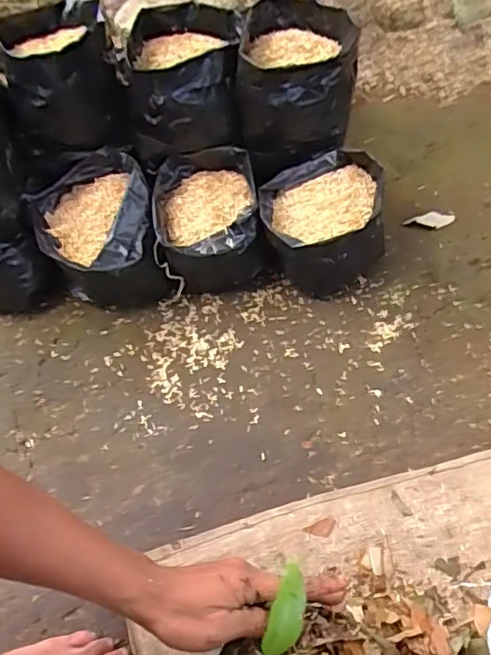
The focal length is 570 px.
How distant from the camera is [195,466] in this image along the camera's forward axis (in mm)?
655

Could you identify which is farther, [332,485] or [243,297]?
[243,297]

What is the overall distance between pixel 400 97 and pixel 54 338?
0.692 metres

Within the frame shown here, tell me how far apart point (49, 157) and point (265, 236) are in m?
0.301

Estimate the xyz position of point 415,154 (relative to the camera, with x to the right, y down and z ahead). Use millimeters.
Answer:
(267, -259, 944)

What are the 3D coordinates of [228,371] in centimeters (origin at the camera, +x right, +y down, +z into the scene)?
(-2.2, 6.1, 73.3)

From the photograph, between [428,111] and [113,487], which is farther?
[428,111]

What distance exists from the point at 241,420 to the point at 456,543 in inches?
11.10

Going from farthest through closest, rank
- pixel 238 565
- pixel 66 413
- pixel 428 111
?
pixel 428 111 > pixel 66 413 > pixel 238 565

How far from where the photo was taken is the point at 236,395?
708mm

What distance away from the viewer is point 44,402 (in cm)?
72.3

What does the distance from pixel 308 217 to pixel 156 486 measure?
0.388 meters

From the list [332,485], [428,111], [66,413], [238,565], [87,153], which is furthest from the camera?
[428,111]

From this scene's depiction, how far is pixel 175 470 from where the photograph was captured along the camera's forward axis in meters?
0.654

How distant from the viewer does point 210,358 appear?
74.7 cm

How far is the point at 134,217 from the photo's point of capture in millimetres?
729

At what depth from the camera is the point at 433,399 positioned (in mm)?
695

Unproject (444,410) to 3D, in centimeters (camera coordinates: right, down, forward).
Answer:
(24.4, 10.5, 68.3)

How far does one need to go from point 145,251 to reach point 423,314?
0.376 m

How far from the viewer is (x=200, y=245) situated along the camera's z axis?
729mm

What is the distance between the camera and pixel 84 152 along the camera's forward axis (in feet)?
2.593

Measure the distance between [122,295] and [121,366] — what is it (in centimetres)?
9.4
